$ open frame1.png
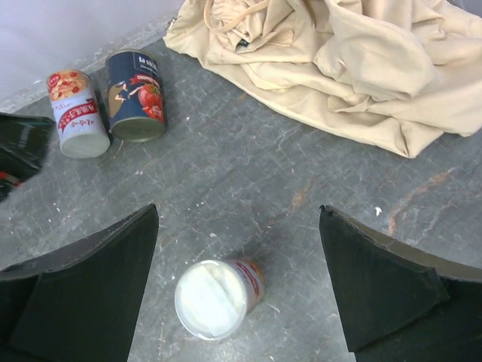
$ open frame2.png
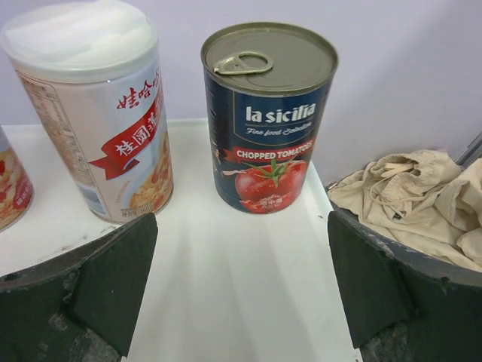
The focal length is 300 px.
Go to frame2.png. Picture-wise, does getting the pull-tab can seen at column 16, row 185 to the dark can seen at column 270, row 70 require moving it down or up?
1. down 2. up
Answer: 2
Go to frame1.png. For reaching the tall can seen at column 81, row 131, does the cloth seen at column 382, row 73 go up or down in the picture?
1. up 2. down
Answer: 2
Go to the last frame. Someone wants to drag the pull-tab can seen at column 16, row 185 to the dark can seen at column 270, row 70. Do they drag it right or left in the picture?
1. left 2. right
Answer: 2
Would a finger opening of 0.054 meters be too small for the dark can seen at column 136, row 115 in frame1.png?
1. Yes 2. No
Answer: 1
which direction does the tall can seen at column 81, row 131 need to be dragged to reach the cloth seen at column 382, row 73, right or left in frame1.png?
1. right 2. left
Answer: 1
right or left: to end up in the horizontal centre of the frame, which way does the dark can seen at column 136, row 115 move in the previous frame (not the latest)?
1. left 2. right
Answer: 2
